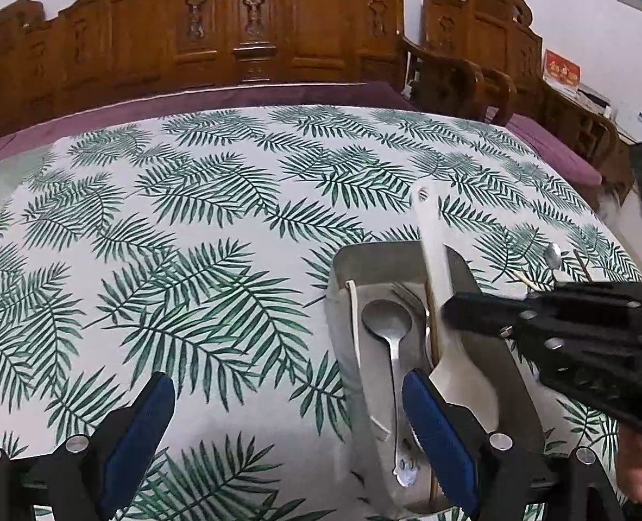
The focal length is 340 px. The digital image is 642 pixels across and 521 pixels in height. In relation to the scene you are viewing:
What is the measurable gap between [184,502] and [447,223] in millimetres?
404

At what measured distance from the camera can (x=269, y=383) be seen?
0.784ft

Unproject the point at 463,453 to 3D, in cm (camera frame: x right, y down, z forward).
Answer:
(3.9, 5.0, 7.2)

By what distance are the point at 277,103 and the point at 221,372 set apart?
36.65 inches

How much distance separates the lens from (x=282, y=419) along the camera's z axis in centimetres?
21.9

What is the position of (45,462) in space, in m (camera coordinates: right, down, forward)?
(-0.069, 0.051, 0.051)

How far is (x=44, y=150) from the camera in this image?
1.675 ft

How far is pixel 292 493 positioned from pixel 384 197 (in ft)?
1.149

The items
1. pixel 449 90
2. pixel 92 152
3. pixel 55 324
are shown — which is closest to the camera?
pixel 55 324

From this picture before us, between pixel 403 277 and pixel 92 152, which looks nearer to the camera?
pixel 403 277

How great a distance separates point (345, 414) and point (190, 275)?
19.3 centimetres

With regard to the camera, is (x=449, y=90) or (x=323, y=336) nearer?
(x=323, y=336)

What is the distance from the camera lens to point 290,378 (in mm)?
244

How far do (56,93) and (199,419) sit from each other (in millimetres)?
1479

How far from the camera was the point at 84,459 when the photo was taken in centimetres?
5.7

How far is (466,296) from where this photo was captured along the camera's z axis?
0.172 metres

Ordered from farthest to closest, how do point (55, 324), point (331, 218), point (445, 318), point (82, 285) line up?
1. point (331, 218)
2. point (82, 285)
3. point (55, 324)
4. point (445, 318)

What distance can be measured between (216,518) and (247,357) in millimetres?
128

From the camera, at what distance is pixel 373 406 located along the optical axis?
231 millimetres

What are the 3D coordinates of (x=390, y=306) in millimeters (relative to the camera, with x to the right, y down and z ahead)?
(63, 41, 295)

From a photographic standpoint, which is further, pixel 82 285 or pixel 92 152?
pixel 92 152

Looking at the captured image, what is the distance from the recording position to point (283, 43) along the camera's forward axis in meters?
1.080

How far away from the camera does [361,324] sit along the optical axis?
281mm
